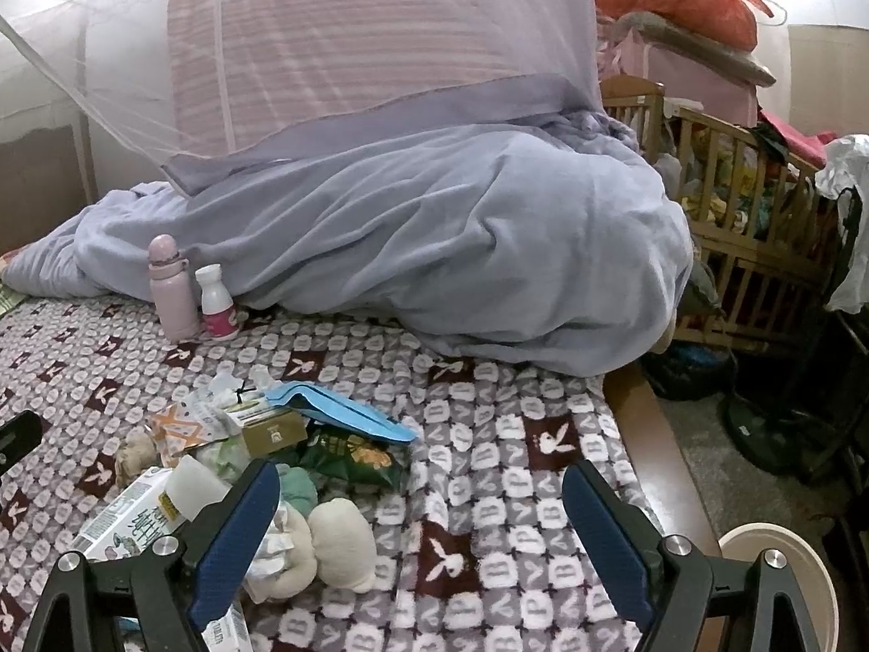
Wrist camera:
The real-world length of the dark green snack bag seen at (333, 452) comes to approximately 8.6 centimetres.
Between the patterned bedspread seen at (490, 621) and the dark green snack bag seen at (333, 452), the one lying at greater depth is the dark green snack bag.
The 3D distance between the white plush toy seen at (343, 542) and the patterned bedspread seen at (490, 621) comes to 10.6 centimetres.
